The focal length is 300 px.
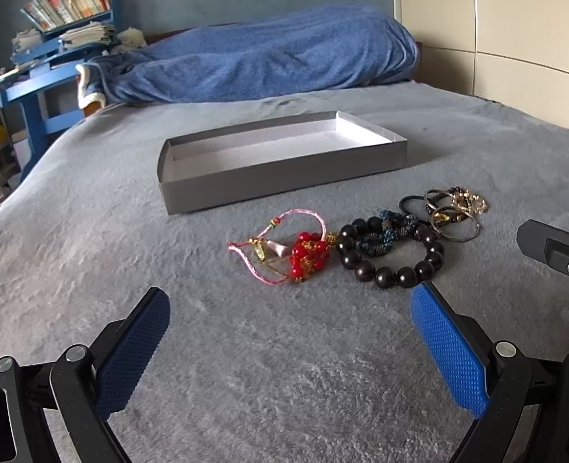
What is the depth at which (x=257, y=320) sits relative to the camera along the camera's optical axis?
0.18m

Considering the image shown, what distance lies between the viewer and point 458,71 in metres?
1.38

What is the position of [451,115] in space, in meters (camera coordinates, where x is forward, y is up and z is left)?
(0.611, 0.276, -0.408)

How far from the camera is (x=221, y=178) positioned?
288 mm

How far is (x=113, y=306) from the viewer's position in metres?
0.19

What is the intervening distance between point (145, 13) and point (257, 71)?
1122 mm

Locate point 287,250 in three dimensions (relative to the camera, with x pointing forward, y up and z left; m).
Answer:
(0.229, -0.015, -0.002)

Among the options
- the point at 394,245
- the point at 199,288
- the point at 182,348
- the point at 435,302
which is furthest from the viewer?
the point at 394,245

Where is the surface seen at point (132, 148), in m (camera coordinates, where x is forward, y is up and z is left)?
(0.540, 0.163, 0.312)

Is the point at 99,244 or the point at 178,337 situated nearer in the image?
the point at 178,337

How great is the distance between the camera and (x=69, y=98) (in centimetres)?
148.3

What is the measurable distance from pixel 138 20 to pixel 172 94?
39.45 inches

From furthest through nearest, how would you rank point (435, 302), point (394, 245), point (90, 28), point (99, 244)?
point (90, 28) > point (99, 244) > point (394, 245) > point (435, 302)

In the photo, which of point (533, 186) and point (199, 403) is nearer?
point (199, 403)

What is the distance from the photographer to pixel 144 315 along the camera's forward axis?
0.301ft

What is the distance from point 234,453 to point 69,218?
34.0 cm

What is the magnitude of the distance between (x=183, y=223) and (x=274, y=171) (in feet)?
0.35

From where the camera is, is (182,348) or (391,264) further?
(391,264)

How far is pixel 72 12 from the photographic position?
1.06m

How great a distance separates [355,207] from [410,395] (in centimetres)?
19.5

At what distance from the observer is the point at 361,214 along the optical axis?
0.902ft

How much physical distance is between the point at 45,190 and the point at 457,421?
22.13 inches

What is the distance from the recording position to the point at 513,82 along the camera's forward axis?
1.02 meters
